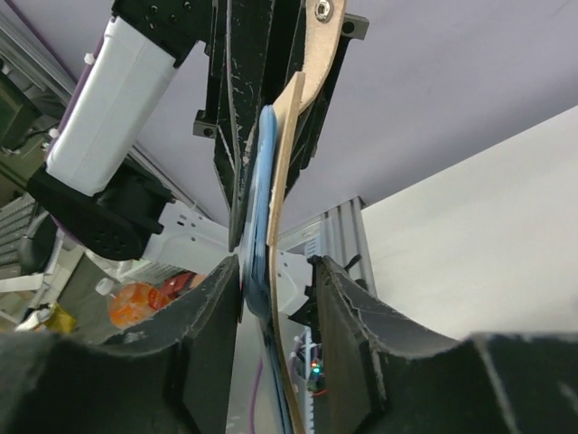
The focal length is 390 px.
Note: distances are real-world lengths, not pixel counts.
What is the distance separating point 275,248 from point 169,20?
20.6cm

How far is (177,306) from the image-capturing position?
9.3cm

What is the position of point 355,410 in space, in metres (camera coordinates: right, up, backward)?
(0.013, -0.038, -0.076)

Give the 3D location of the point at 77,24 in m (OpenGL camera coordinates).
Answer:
(-0.328, 0.297, -0.594)

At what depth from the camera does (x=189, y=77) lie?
64.1 cm

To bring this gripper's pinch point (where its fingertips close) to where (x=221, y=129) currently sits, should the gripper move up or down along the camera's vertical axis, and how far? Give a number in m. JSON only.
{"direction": "up", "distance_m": 0.067}

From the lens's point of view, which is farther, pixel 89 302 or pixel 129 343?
pixel 89 302

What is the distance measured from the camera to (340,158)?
0.741 metres

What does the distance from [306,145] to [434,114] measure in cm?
51.2

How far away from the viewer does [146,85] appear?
0.995 feet

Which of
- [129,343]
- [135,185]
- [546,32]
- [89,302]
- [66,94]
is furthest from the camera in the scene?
[89,302]

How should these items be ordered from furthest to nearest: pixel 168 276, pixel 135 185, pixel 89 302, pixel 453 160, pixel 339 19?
pixel 89 302
pixel 168 276
pixel 453 160
pixel 135 185
pixel 339 19

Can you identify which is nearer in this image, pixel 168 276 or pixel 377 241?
pixel 377 241

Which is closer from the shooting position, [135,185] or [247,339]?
[135,185]

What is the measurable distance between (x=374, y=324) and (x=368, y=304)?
1.3cm

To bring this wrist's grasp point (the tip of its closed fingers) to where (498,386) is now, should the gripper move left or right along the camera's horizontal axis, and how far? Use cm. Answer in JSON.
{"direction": "right", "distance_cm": 2.2}

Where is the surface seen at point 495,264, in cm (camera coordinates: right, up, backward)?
(27.4, -6.3, -52.1)

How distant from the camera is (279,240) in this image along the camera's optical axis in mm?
861

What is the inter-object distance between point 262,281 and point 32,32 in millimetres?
689

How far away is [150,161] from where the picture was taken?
2.446ft

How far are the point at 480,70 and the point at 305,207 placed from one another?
40.0cm

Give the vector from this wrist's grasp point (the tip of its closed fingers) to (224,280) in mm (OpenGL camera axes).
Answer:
(-15, -2, 34)

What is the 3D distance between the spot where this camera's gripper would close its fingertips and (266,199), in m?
0.028

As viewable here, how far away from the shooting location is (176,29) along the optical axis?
0.266 metres

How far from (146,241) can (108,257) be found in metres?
0.043

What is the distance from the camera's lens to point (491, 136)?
0.697 m

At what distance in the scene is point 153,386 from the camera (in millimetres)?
51
